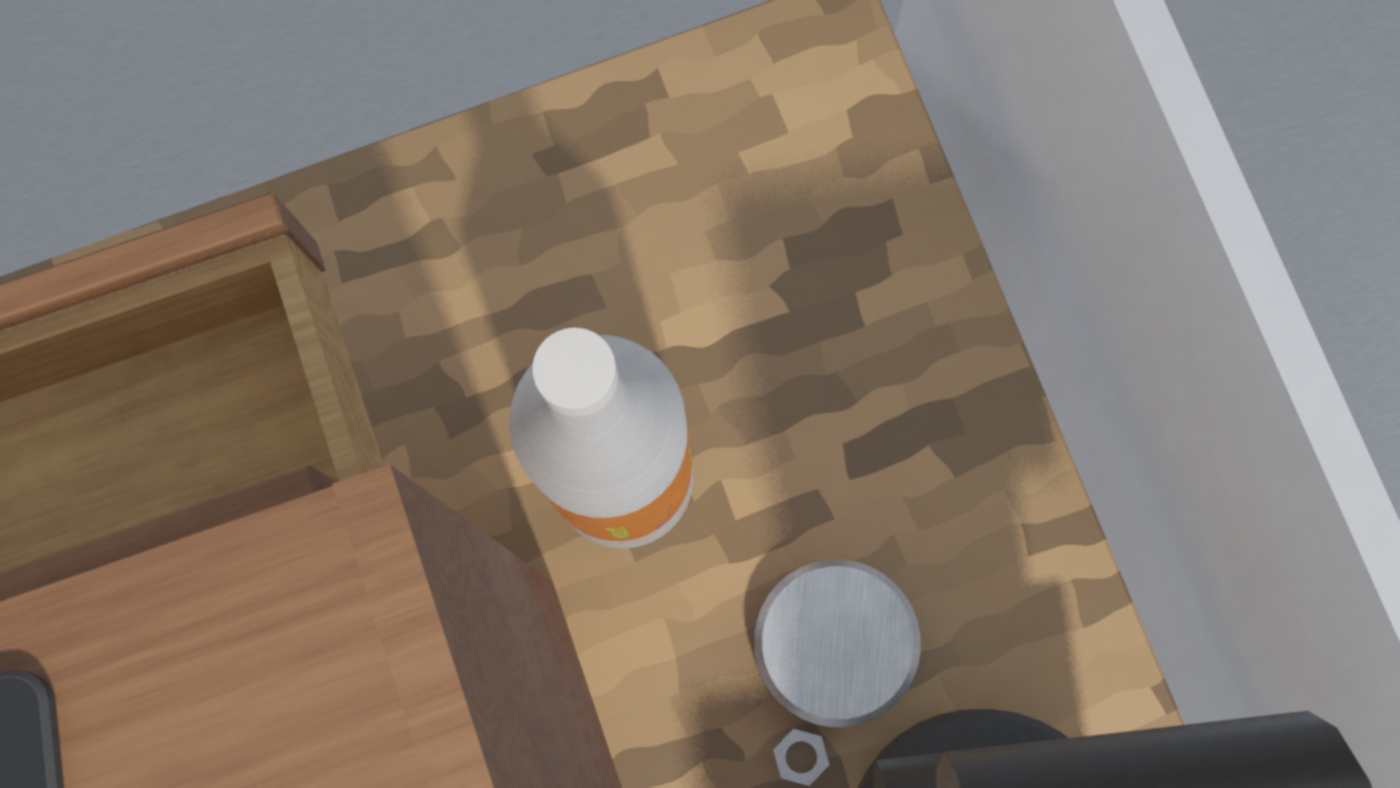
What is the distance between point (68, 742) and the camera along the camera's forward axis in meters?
0.449

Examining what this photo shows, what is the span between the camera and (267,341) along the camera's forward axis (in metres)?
0.643

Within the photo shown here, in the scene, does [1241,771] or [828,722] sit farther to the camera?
[828,722]

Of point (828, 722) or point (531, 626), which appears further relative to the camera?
point (828, 722)

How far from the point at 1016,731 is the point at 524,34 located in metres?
0.974

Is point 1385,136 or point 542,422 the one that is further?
point 1385,136

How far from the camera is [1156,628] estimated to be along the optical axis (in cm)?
102.1

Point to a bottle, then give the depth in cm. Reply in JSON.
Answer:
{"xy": [604, 437], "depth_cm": 67.8}

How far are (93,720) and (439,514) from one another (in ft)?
0.402

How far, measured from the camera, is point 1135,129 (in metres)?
0.754

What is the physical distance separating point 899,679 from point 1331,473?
25.6cm

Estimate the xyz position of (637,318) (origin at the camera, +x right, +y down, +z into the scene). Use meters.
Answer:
(-0.034, -0.041, 0.928)

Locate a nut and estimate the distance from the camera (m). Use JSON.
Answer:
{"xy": [818, 763], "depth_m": 0.870}

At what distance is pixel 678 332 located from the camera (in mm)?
926

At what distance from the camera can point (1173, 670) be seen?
1.018 meters

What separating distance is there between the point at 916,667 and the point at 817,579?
6.7 cm

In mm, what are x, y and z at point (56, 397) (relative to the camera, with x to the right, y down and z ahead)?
(-243, 1, 640)

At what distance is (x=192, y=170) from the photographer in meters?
1.592

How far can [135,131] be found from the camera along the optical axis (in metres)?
1.600
